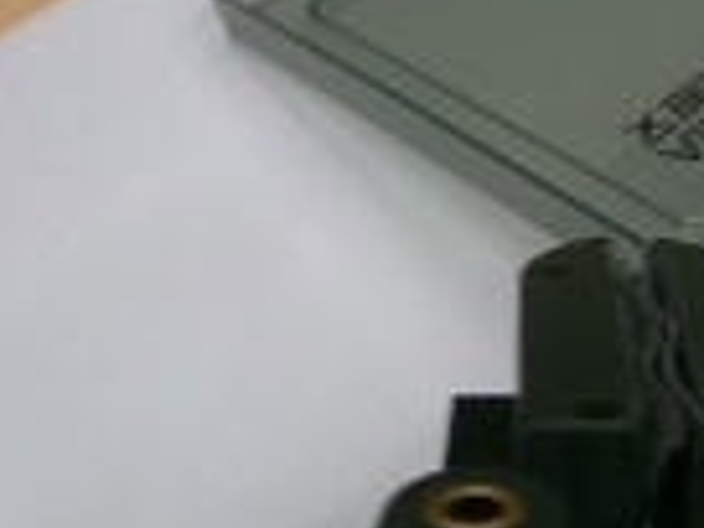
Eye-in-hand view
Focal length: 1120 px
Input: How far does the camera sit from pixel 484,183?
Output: about 20.5 centimeters
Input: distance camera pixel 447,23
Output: about 23.2 centimeters
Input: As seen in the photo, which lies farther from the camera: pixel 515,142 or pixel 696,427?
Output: pixel 515,142
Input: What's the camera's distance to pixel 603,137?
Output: about 20.6 centimeters
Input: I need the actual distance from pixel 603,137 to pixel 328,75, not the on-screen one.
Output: about 5.4 centimeters
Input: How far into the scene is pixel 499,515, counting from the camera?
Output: about 7.7 centimeters
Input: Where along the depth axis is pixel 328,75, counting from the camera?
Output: about 22.4 centimeters
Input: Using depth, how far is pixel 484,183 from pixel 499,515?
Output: about 13.3 centimeters
